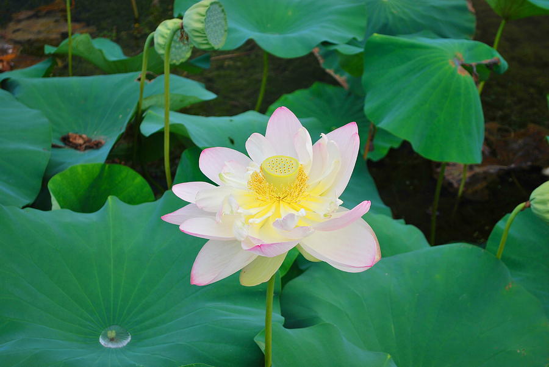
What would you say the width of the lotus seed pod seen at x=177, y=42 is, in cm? Just about 6.3 centimetres.
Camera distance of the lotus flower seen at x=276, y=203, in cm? Roughly 78.1 centimetres from the viewpoint.
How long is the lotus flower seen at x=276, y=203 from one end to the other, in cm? Roughly 20.1 centimetres.
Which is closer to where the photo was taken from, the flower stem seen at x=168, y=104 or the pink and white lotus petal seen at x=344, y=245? The pink and white lotus petal, it seems.
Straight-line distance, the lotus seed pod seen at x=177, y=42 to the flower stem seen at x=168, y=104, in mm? I'd say 90 millimetres.
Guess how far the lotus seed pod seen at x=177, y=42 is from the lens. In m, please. The camera is 1.118 metres from the lotus seed pod seen at x=177, y=42.
